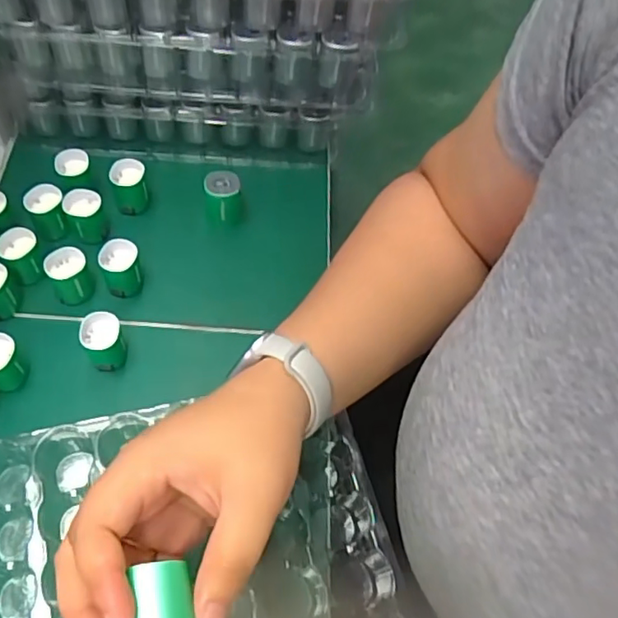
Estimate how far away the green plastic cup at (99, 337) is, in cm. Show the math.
Opposite edges: (103, 310), (103, 371)
Physical size ≈ 4.5 cm
Apparent size = 371 − 310 = 61 px
Focal length ≈ 570 px
Distance = focal length × physical size / apparent size = 570 × 4.5 / 61 = 42.0 cm
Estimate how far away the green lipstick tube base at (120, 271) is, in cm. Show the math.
Opposite edges: (121, 238), (121, 298)
Physical size ≈ 4.8 cm
Apparent size = 298 − 238 = 60 px
Distance = focal length × physical size / apparent size = 570 × 4.8 / 60 = 45.6 cm
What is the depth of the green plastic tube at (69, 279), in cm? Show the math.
Opposite edges: (56, 248), (85, 302)
Physical size ≈ 4.8 cm
Apparent size = √((85 − 56)² + (302 − 248)²) = 61 px
Distance = focal length × physical size / apparent size = 570 × 4.8 / 61 = 44.9 cm
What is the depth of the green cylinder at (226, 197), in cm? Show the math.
Opposite edges: (220, 169), (227, 225)
Physical size ≈ 4.8 cm
Apparent size = √((227 − 220)² + (225 − 169)²) = 56 px
Distance = focal length × physical size / apparent size = 570 × 4.8 / 56 = 48.9 cm
